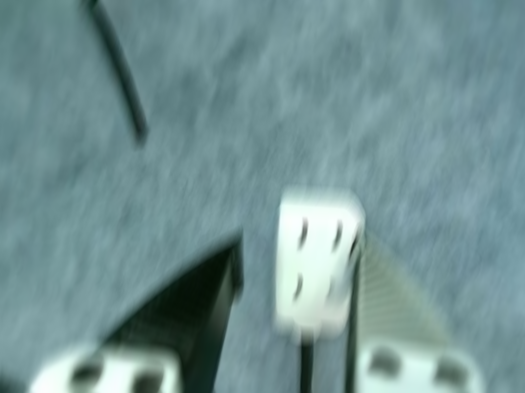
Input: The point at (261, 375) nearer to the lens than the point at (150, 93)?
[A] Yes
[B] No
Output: B
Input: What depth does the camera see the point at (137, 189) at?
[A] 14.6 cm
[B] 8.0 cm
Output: A
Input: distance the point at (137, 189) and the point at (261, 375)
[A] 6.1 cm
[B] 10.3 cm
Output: B
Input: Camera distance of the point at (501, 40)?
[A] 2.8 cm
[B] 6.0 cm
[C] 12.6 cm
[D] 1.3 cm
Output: C
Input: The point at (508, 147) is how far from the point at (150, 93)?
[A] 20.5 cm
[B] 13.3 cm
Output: B
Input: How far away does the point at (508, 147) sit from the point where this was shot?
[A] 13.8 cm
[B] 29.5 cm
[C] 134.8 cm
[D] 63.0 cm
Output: A
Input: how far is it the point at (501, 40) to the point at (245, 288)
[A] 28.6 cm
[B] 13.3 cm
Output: B
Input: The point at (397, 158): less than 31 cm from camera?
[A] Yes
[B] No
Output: A
